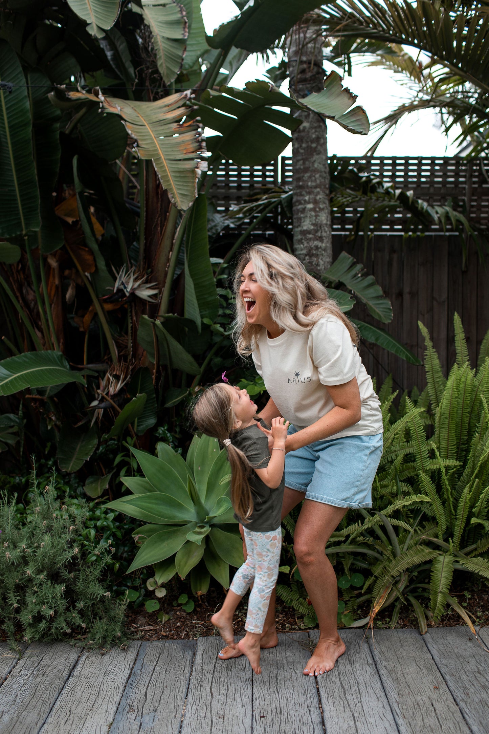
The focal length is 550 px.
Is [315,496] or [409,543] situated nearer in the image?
[315,496]

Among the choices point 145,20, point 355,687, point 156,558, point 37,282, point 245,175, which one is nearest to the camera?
point 355,687

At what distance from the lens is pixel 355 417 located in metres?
2.22

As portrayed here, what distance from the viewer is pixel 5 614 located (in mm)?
2660

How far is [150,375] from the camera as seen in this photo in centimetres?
356

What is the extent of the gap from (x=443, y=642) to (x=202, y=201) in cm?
277

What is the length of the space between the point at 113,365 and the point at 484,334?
3768mm

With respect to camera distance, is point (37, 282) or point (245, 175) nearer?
point (37, 282)

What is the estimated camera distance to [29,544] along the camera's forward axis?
108 inches

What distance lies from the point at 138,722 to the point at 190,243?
2.56 metres

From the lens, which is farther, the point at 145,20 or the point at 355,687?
the point at 145,20

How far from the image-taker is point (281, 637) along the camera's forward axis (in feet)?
8.84

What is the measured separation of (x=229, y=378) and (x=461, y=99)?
324cm

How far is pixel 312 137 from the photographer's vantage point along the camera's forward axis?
13.8 ft

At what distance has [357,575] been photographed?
9.52 ft

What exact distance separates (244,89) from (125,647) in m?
3.05

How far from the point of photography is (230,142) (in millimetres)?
3441

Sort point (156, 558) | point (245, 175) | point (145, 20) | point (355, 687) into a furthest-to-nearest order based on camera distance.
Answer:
point (245, 175) > point (145, 20) > point (156, 558) > point (355, 687)

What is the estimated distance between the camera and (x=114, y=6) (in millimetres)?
2979

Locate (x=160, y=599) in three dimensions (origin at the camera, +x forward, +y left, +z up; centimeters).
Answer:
(307, 47, -131)

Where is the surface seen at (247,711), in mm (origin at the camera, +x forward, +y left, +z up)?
(2178, -14, -1373)

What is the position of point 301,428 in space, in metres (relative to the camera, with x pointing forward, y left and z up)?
(2.66, -0.28, -0.30)

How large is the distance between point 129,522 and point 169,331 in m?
1.23
